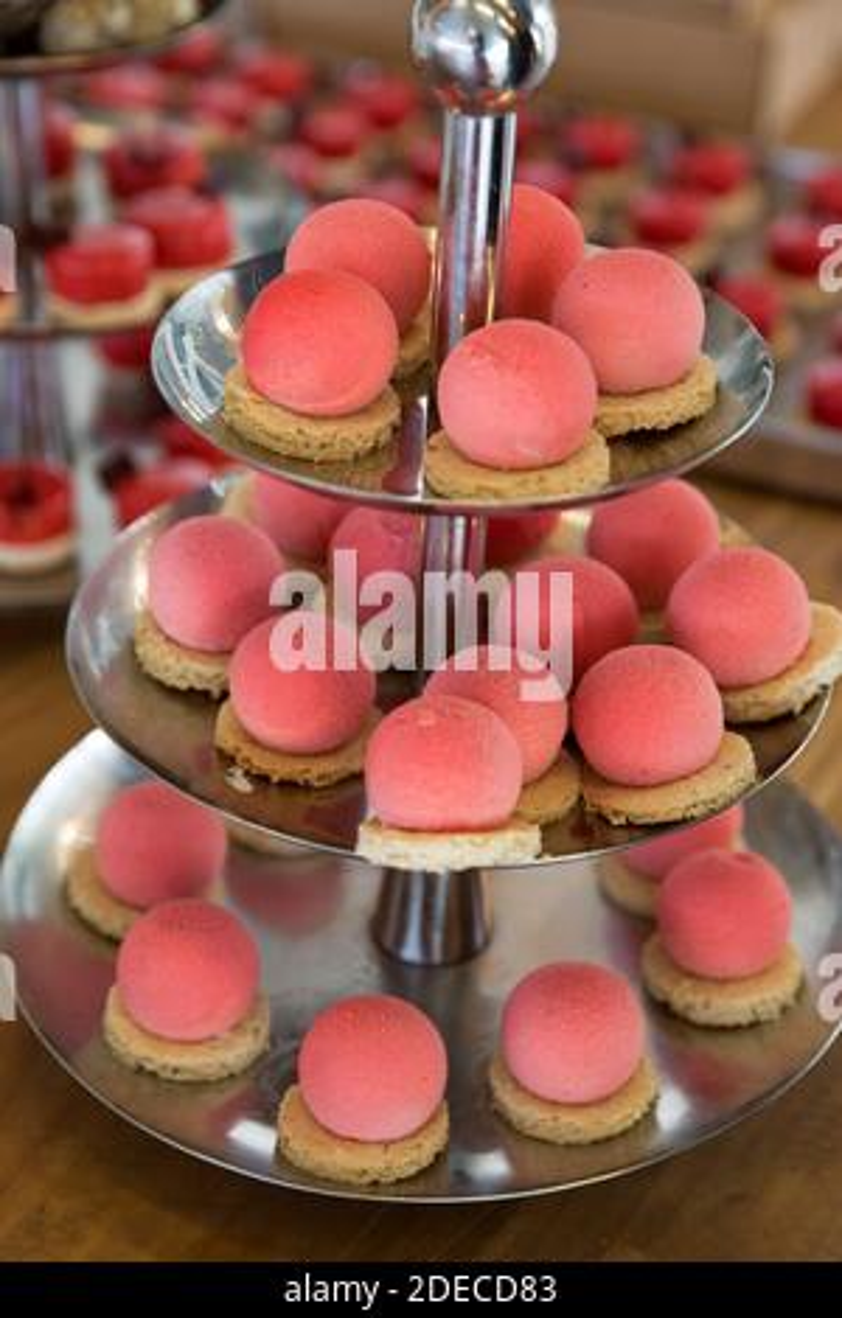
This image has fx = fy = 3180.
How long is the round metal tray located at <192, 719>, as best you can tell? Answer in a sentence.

It's about 6.9 in long.

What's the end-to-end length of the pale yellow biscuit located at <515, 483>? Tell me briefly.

About 1.7 in.

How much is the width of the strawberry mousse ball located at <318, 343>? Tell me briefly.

Around 1.4 in across.

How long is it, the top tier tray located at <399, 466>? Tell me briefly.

5.6 in, roughly.

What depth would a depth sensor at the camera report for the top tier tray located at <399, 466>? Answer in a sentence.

The depth is 29.3 in.

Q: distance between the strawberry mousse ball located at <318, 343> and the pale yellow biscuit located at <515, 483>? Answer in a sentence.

The distance is about 2.2 in.

